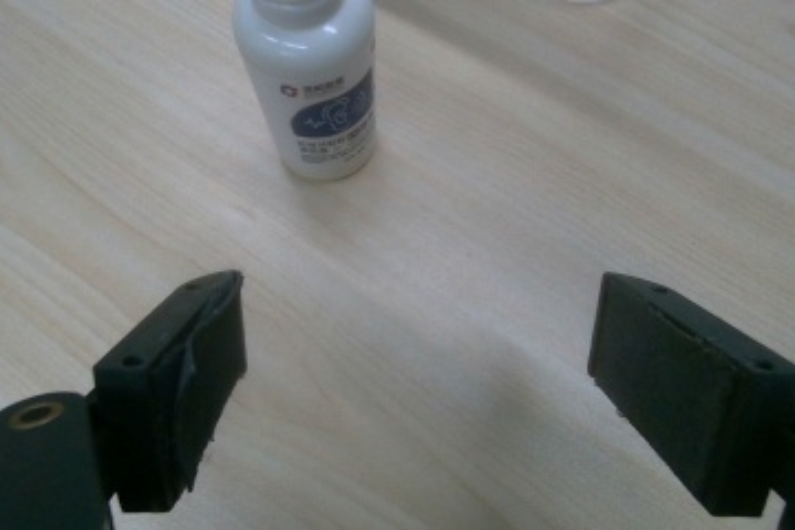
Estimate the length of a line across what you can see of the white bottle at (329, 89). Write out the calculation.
True span ≈ 2.7 cm
Edge pixels: (255, 89), (372, 89)
Span in the image = 372 − 255 = 117 px
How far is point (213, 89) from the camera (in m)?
0.15
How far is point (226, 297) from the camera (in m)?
0.09
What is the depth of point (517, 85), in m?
0.15
